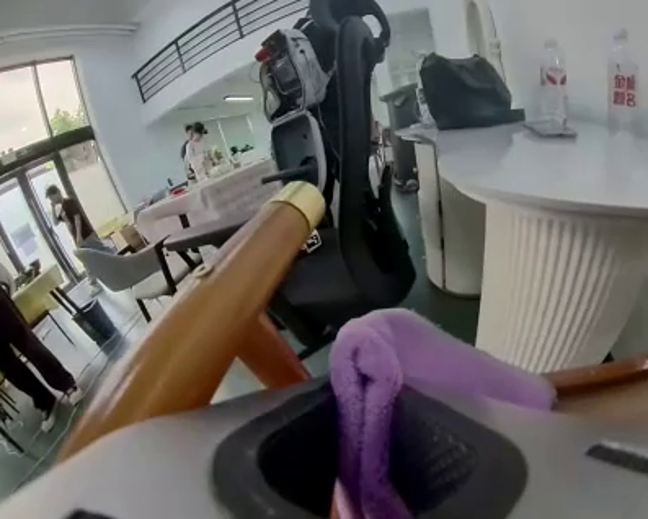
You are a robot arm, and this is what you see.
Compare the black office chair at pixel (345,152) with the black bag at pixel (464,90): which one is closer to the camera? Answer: black office chair
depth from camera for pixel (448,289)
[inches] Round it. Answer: 43
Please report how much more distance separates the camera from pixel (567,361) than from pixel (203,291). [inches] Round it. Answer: 6
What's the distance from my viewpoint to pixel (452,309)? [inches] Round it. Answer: 40
